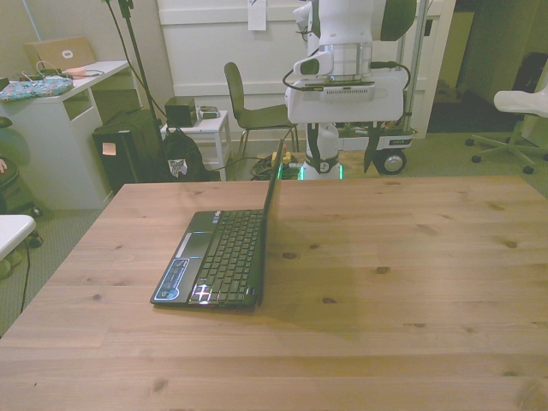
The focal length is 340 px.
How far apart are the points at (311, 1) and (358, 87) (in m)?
0.166
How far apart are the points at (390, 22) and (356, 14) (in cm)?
10.9
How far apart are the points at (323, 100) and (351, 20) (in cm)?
12.5
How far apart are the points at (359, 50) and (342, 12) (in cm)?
6.0
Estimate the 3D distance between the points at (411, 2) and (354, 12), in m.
0.136
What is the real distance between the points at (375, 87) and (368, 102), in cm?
2.5
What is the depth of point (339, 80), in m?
0.548
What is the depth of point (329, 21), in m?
0.513
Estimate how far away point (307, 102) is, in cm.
58.0
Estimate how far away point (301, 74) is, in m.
0.549
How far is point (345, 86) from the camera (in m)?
0.548
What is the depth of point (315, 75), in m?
0.546
